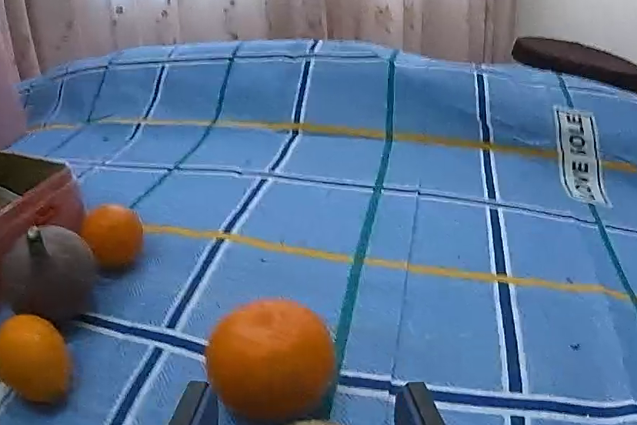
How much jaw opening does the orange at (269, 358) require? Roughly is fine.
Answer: ~0.05 metres
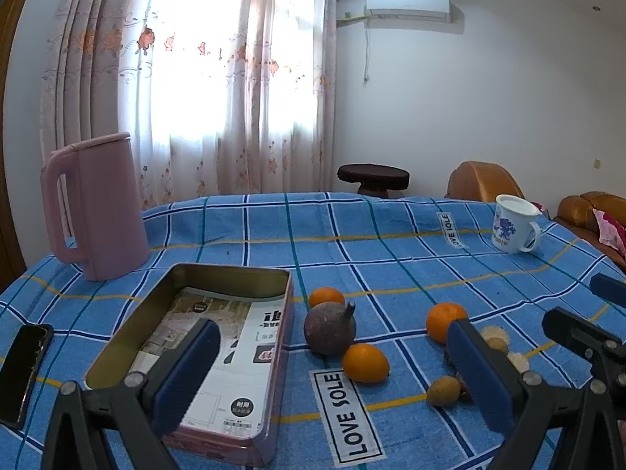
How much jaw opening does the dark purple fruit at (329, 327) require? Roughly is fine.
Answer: ~0.05 metres
